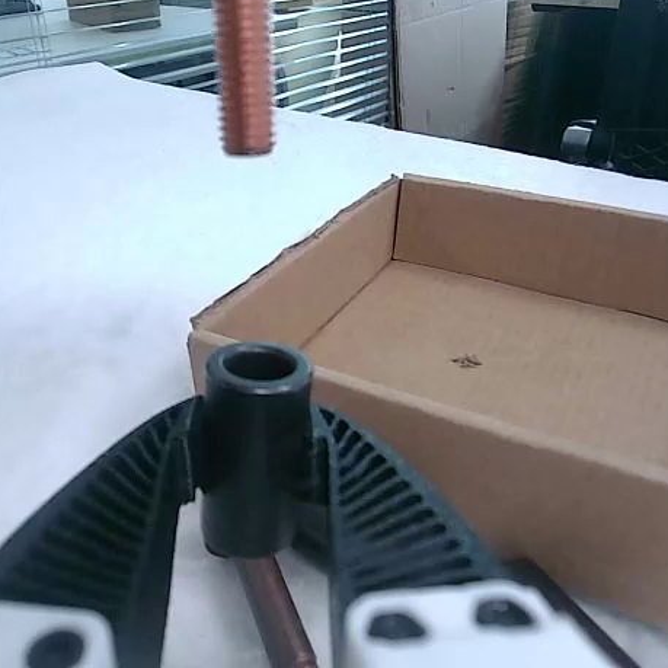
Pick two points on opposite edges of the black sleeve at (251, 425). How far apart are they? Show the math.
Real size ≈ 4.2 cm
Endpoints: (251, 342), (251, 558)
Size in the image = 558 − 342 = 216 px
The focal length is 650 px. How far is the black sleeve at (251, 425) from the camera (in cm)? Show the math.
Depth = focal length × real size / size in the image = 650 × 4.2 / 216 = 12.6 cm
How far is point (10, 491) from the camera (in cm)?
19.0
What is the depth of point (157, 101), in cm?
51.2
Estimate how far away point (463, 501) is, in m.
0.161
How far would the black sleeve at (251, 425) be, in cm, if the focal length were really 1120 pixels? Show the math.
Depth = focal length × real size / size in the image = 1120 × 4.2 / 216 = 21.8 cm
